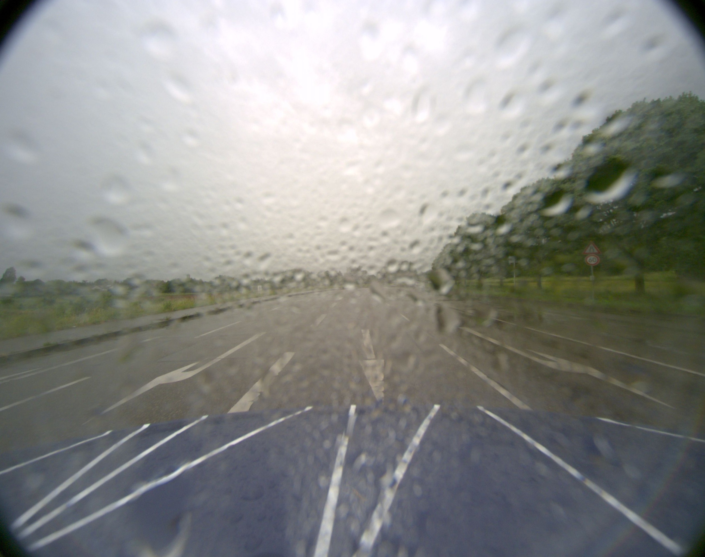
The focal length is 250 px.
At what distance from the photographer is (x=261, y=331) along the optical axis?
8648 mm

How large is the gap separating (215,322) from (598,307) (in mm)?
18363

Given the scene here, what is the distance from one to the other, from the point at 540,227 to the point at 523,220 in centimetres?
155

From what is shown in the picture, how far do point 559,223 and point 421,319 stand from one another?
15.1 m

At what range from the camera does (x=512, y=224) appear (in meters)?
24.7

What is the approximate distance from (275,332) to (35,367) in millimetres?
5378

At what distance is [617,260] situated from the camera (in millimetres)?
72988

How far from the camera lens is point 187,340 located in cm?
772

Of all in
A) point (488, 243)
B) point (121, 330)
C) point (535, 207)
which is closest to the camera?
point (121, 330)

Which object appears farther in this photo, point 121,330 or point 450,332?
point 121,330

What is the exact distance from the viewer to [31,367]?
5.65 m

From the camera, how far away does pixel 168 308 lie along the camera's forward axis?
13.9m

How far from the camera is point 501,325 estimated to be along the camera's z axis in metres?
8.66

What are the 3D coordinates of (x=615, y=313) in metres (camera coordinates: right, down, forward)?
(11.74, 1.44, 11.09)

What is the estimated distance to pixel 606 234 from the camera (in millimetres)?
16346

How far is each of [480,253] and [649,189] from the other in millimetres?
21233

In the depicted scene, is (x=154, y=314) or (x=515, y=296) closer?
(x=154, y=314)

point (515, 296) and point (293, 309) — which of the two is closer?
point (293, 309)

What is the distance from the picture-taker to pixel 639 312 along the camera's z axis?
10275mm

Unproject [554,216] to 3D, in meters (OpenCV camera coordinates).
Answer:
(14.79, -4.76, 18.26)

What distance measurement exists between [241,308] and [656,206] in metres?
23.8

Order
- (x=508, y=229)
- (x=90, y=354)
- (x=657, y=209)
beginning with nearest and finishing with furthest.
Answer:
(x=90, y=354), (x=657, y=209), (x=508, y=229)

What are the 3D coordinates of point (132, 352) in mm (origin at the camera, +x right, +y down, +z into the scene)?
(-5879, 1894, 6563)
